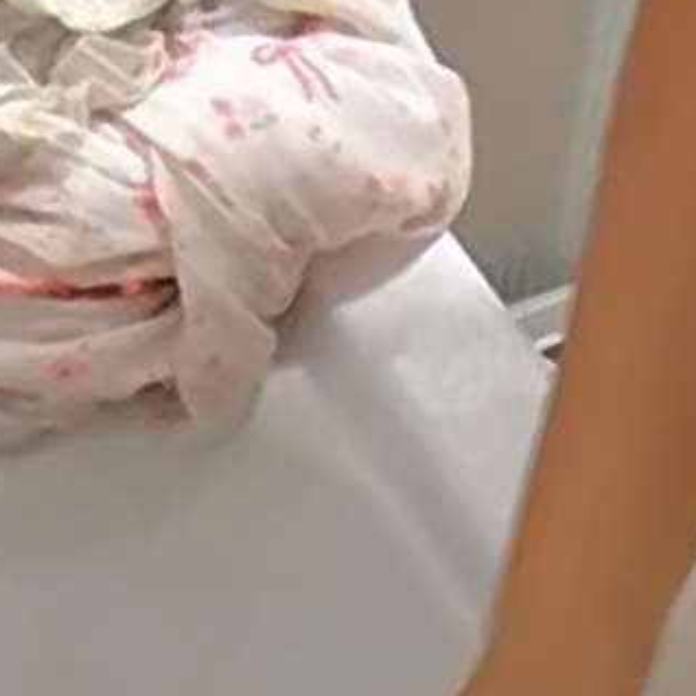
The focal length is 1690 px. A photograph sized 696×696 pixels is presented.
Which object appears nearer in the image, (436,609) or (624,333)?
(624,333)

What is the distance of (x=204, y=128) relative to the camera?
0.51m

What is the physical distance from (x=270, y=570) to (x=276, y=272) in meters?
0.10

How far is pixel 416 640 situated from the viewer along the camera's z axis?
53.9 cm

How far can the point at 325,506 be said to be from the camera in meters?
0.56

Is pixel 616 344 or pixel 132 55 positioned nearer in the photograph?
pixel 616 344

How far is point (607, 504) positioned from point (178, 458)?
0.20 m

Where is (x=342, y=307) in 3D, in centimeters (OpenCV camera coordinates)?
(-0.2, -1.3, 56.2)

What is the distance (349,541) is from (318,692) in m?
0.05

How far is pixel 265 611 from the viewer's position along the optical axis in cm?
54.7

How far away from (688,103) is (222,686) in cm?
25.0

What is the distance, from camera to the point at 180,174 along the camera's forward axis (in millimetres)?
500

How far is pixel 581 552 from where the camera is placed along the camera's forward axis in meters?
0.38

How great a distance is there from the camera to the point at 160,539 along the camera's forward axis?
1.805ft

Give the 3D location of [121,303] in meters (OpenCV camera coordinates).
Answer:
(-0.068, -0.013, 0.512)

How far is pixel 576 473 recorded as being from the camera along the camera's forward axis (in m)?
0.39

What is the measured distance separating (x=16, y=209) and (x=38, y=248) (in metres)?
0.01

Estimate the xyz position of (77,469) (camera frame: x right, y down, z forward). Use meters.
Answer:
(-0.088, 0.039, 0.548)

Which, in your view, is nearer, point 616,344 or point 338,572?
point 616,344

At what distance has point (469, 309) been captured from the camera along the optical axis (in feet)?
1.86

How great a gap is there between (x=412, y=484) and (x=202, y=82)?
0.15 metres
